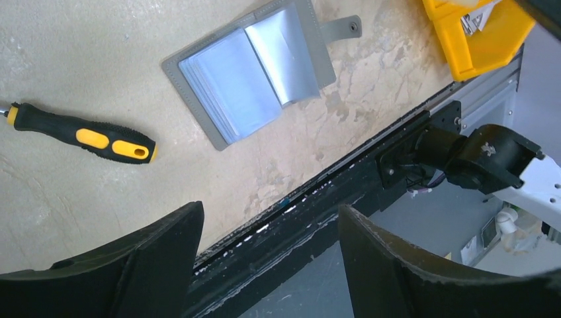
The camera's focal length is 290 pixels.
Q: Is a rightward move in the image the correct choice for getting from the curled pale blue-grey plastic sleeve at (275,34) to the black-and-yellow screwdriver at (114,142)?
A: no
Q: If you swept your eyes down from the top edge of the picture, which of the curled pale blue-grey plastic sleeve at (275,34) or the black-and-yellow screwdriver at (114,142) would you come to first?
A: the curled pale blue-grey plastic sleeve
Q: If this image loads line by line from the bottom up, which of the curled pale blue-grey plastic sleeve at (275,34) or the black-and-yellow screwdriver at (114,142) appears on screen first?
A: the black-and-yellow screwdriver
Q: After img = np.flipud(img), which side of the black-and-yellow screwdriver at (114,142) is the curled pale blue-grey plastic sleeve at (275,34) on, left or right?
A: right
